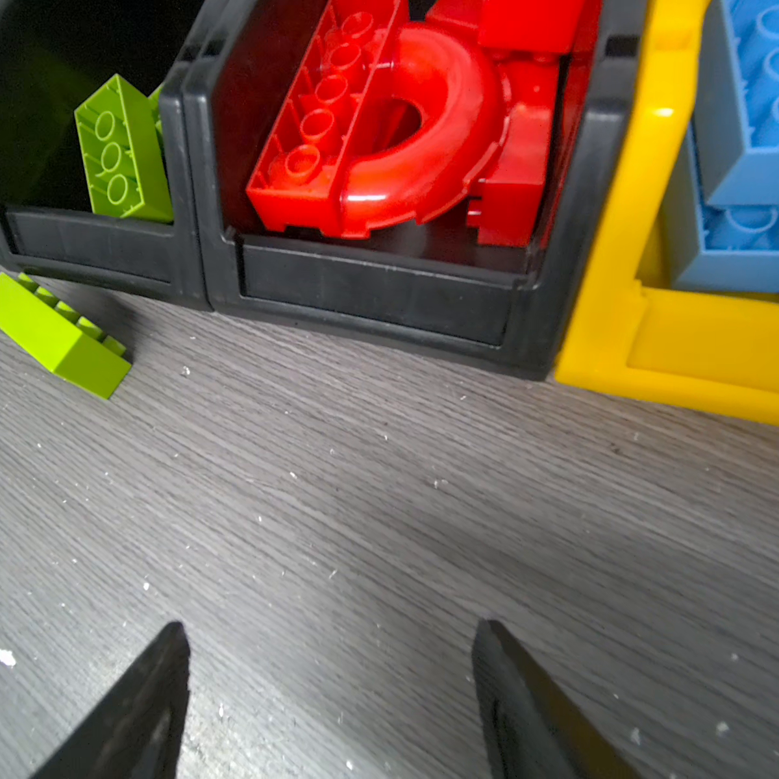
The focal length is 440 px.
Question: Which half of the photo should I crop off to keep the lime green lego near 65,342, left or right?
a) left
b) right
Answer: b

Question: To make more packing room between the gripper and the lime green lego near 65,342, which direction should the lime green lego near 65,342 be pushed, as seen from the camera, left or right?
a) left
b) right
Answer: a

